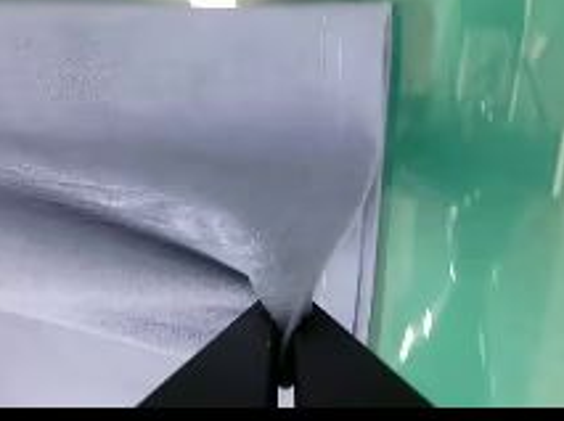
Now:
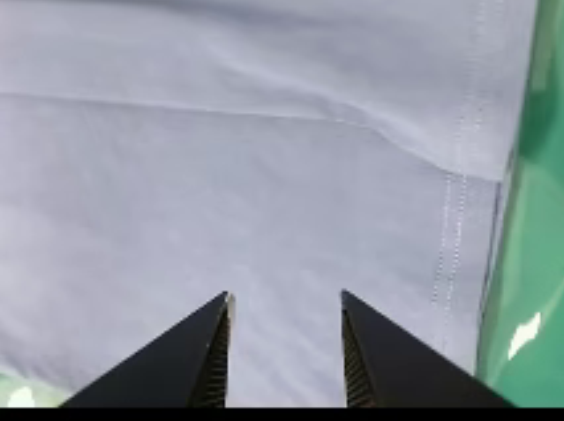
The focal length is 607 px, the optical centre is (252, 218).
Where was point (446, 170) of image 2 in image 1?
hidden
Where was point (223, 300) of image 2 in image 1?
on the gripper
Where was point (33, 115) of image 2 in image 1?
out of view
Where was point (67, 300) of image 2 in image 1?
out of view
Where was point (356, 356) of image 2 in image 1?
on the gripper
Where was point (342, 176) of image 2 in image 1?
hidden
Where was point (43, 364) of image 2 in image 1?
out of view
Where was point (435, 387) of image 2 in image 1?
on the gripper
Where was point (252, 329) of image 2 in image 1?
out of view
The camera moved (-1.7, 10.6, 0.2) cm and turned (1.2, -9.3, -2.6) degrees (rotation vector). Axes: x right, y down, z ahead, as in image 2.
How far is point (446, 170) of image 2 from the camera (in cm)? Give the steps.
Match in image 1: hidden, so can't triangulate
Depth by eye ≈ 28.7 cm
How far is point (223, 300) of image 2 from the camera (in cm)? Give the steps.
Match in image 1: it moves with the camera, so can't triangulate
Depth by eye ≈ 15.9 cm
